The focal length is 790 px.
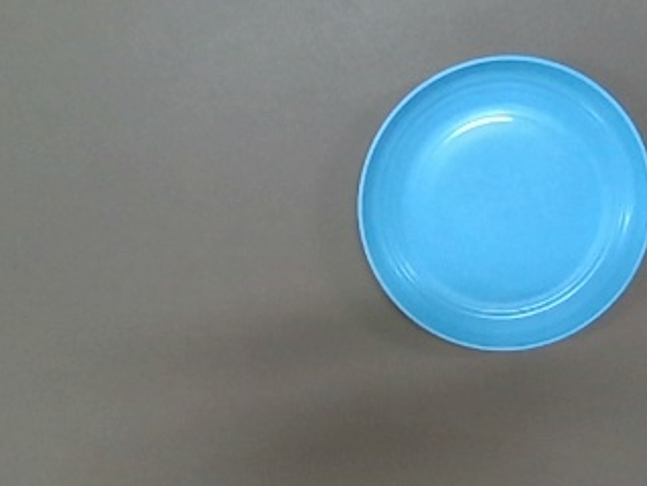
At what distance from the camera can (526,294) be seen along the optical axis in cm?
53.7

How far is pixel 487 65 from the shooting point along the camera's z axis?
0.505 m

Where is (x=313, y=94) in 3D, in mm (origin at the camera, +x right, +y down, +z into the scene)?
(-6, -100, 537)

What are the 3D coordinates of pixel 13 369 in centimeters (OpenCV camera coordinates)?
(-22.0, 9.1, 58.1)

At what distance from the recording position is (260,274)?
1.830 feet

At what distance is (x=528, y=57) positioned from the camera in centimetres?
49.6

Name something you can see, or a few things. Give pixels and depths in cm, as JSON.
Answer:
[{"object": "blue plate", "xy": [506, 201], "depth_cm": 53.1}]

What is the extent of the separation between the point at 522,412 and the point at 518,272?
10.5 cm

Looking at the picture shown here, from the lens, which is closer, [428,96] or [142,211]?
[428,96]

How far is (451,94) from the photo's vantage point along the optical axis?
20.34 inches

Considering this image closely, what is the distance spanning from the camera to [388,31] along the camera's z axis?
52.7 centimetres

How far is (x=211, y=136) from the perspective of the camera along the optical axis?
54.6cm

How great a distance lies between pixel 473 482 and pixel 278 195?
0.254 meters

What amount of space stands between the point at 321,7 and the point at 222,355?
251mm

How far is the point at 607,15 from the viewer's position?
515mm

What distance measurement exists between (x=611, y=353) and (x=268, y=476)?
0.871 ft
